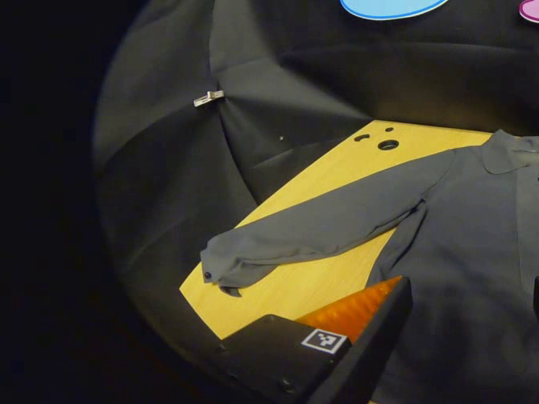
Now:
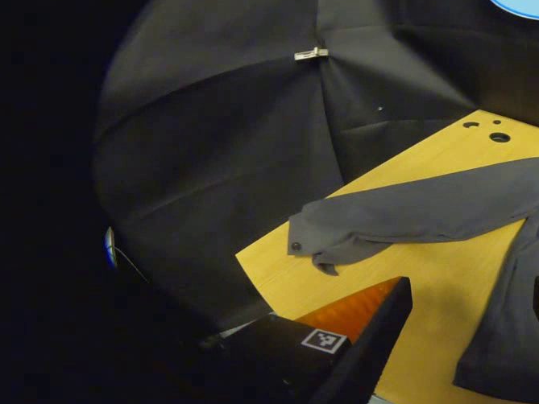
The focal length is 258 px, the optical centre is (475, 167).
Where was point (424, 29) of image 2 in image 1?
[303, 52]
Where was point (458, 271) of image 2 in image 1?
[329, 287]
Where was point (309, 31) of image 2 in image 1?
[205, 76]
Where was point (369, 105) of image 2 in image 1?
[271, 137]
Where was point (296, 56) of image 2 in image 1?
[196, 103]
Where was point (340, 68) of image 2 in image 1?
[237, 106]
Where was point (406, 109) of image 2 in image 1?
[304, 134]
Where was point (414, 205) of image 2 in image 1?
[295, 227]
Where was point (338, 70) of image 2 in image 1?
[236, 108]
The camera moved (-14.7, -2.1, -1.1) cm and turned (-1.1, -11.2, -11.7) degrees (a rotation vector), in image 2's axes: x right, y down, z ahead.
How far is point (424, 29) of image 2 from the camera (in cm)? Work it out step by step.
In image 1: (303, 52)
Lens distortion: too large to triangulate
Estimated depth: about 63.3 cm
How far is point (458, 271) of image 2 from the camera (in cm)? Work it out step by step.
In image 1: (329, 287)
Lens distortion: too large to triangulate
Estimated depth: about 32.0 cm
